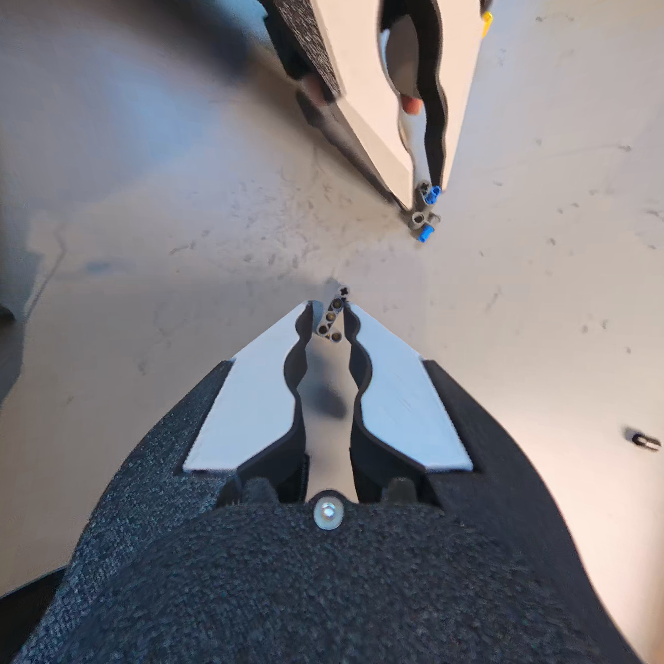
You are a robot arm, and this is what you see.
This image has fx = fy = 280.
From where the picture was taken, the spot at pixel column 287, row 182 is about 0.167 meters away.
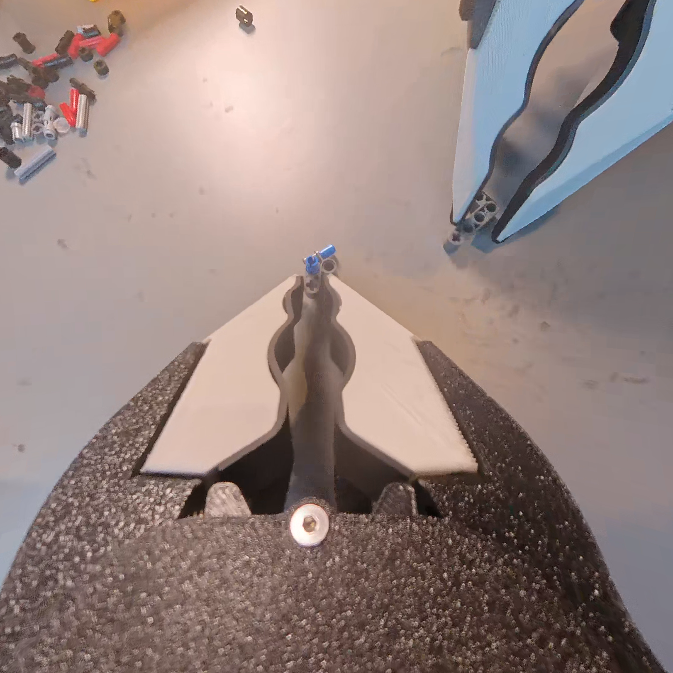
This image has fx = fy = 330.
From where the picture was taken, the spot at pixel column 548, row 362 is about 0.153 meters away.
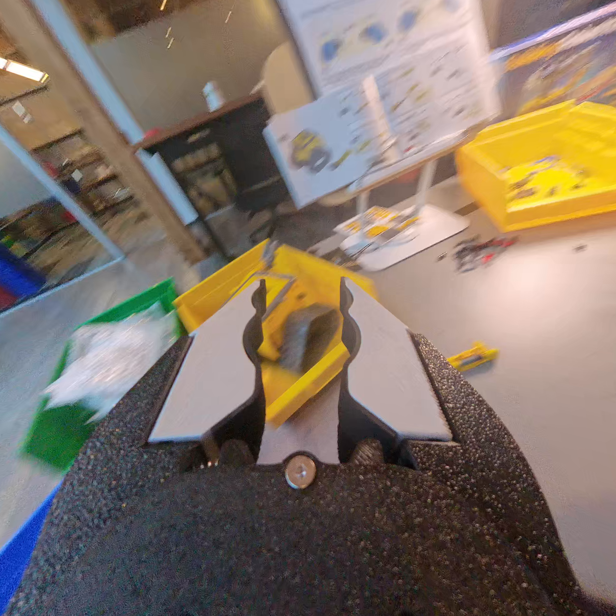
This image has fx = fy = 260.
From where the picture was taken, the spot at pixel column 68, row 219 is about 4.280 meters away.
